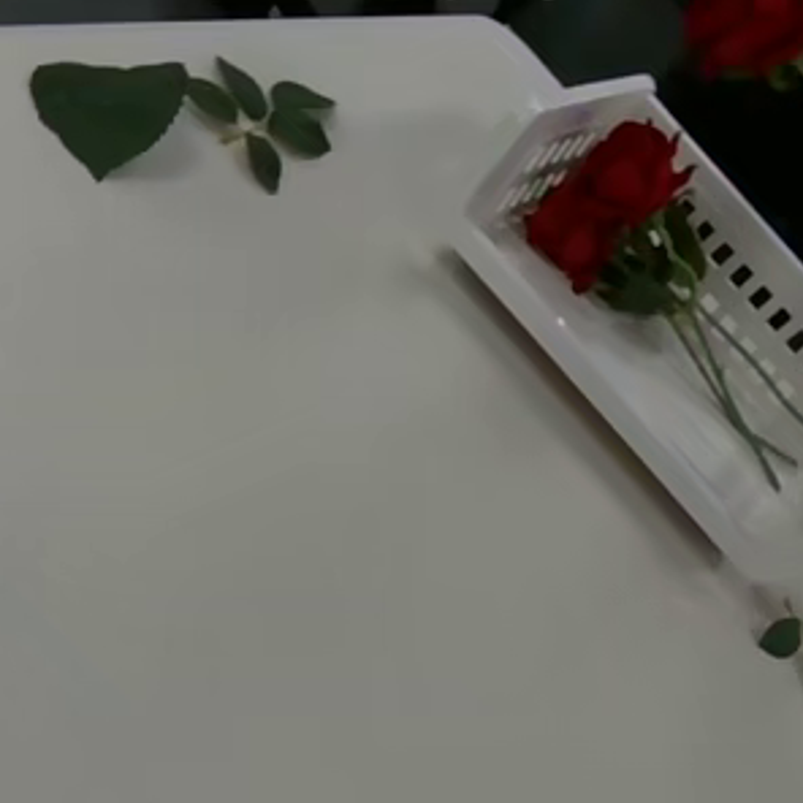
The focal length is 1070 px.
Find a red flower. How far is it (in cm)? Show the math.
Pixel: (579, 226)
Opposite edges: (550, 260), (666, 139)
Size in the image = √((666 − 550)² + (260 − 139)²) = 168 px
True size ≈ 12.0 cm
Depth = focal length × true size / size in the image = 1070 × 12.0 / 168 = 76.4 cm
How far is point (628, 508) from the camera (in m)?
0.736
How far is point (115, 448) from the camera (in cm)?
49.5
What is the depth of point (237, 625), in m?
0.482
